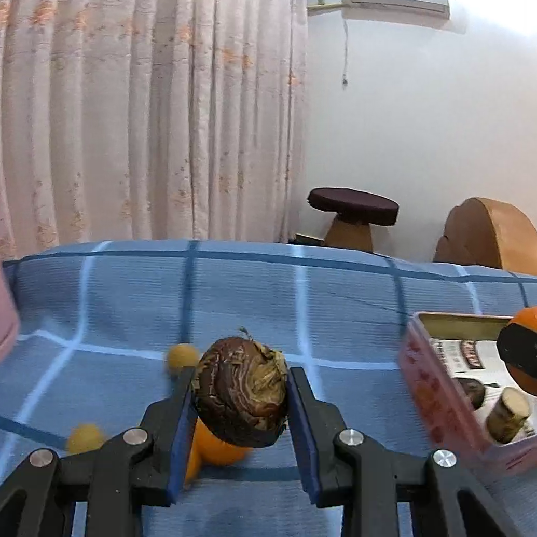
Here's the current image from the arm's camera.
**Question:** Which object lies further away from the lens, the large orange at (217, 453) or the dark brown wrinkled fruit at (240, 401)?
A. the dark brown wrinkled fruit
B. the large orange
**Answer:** B

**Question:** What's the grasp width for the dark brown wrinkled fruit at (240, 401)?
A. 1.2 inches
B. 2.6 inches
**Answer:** A

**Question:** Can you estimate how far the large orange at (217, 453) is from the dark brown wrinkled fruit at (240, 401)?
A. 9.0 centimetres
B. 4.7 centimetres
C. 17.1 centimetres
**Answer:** A

